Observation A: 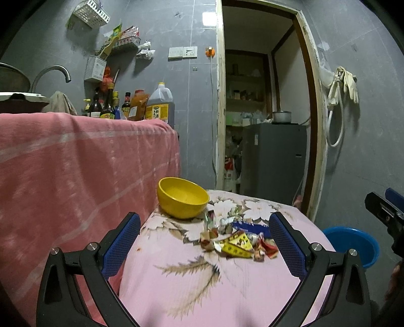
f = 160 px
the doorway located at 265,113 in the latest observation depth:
200.3cm
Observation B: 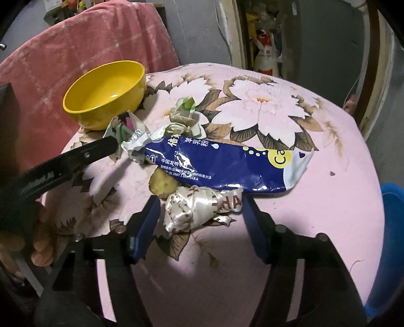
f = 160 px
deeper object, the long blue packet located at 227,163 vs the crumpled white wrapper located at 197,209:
The long blue packet
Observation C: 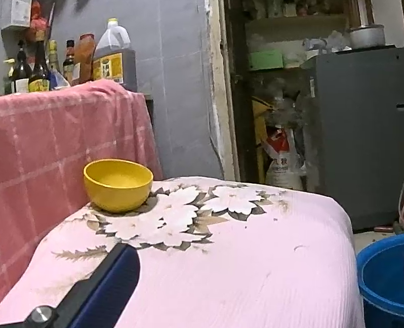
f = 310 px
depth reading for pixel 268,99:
194.2cm
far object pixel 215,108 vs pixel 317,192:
Pixel 317,192
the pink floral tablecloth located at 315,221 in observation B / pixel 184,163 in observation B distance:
12.2cm
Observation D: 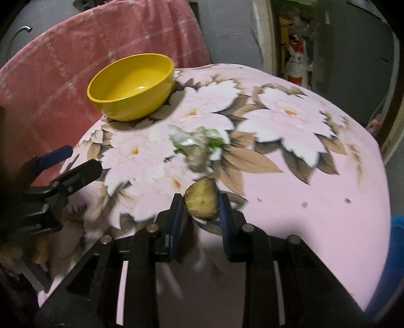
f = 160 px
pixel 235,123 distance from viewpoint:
16.8cm
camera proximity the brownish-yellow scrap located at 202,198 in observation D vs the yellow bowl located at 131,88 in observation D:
The brownish-yellow scrap
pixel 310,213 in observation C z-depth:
49.0cm
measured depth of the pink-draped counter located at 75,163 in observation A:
13.8cm
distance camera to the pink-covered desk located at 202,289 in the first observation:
18.0cm
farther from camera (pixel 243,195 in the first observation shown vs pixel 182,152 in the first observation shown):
Pixel 243,195 in the first observation shown
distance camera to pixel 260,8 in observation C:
207.4cm
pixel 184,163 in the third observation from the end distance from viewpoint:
13.0cm
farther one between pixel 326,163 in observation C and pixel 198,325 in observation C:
Pixel 326,163 in observation C
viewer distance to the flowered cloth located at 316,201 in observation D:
10.2cm
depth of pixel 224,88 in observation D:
19.9cm
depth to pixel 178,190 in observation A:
46.3cm
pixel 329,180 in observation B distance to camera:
10.5cm
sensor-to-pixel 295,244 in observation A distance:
6.9cm
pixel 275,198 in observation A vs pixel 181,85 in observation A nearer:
Pixel 181,85 in observation A
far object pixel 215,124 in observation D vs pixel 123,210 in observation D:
Pixel 215,124 in observation D
